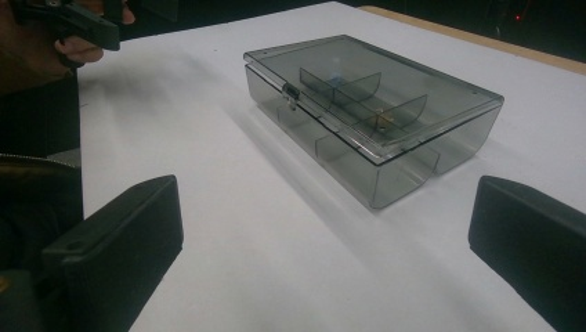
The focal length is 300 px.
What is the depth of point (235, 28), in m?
0.526
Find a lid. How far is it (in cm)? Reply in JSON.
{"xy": [379, 98], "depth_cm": 30.9}
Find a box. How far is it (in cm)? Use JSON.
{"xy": [389, 121], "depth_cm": 25.2}
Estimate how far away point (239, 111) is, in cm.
30.6
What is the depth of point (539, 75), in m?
0.346
